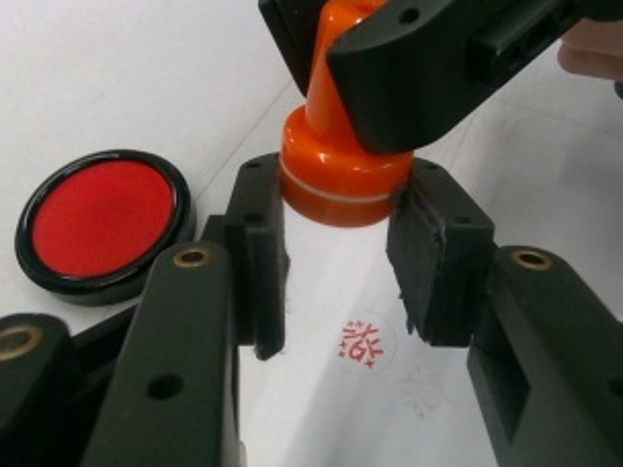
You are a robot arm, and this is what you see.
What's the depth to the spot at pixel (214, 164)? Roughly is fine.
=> 204 millimetres
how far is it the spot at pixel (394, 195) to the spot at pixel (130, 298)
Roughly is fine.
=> 119 millimetres
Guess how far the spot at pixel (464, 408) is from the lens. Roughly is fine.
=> 143 millimetres
